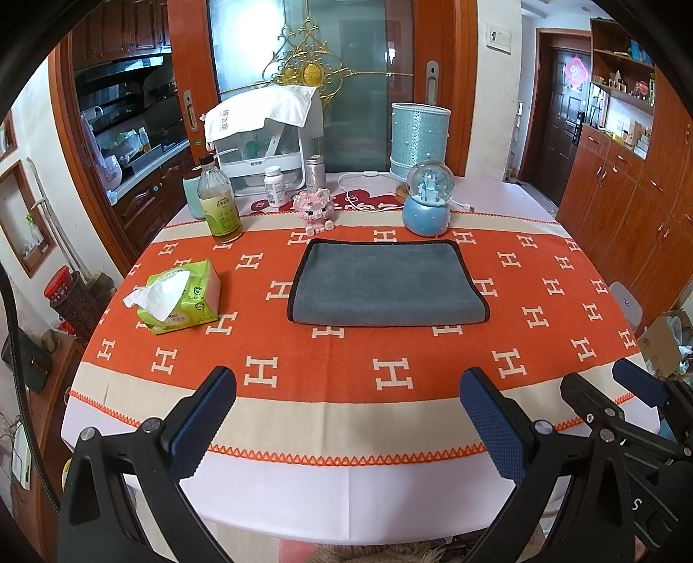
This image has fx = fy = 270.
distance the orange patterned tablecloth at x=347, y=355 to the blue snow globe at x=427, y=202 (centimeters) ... 33.6
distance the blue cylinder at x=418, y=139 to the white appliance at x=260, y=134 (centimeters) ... 40.4
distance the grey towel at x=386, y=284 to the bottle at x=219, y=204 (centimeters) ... 36.2
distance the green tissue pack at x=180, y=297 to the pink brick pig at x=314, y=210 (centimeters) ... 30.5
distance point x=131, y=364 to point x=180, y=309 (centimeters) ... 15.2
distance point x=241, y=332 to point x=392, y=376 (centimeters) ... 22.9
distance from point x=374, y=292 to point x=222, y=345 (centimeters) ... 24.4
